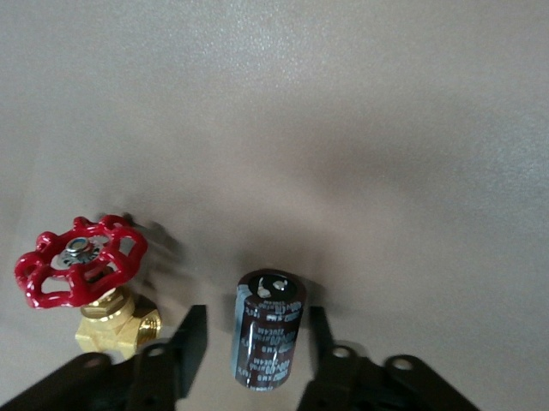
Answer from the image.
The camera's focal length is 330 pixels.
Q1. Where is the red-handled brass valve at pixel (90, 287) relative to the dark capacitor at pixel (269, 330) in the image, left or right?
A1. left

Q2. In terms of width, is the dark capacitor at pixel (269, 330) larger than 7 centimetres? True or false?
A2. False.

